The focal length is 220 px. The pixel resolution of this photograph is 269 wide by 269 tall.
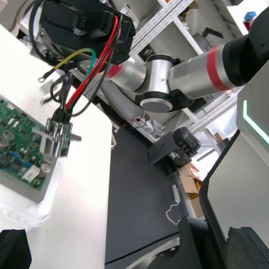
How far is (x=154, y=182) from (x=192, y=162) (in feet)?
3.044

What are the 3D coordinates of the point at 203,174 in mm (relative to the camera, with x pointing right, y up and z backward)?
(1060, -616, -3442)

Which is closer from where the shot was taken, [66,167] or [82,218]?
[82,218]

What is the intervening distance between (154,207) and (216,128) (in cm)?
161.1

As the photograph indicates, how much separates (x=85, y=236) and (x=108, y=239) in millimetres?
1215

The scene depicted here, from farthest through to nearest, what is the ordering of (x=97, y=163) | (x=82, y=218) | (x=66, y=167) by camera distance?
1. (x=97, y=163)
2. (x=66, y=167)
3. (x=82, y=218)

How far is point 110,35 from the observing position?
11.03 inches

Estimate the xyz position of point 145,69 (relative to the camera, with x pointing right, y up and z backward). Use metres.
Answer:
(0.024, 0.145, -0.500)

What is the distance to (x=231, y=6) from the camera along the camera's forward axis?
2456mm

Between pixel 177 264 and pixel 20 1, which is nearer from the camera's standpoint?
pixel 177 264

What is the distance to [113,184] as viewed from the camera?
6.971 ft

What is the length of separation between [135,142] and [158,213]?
3.692 feet

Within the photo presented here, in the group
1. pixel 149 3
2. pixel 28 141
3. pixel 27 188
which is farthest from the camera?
pixel 149 3

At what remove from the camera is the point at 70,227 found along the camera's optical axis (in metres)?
0.534

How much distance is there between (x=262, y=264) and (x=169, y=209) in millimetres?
2818

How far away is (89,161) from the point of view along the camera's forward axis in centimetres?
77.1

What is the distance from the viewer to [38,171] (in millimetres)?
341

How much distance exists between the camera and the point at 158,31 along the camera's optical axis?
2491mm

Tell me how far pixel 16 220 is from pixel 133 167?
7.836 feet

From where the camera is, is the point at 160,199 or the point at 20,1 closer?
the point at 20,1

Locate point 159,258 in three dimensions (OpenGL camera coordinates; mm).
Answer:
(45, -226, -402)

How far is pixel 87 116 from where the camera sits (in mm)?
963

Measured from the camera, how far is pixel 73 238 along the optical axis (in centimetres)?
52.2
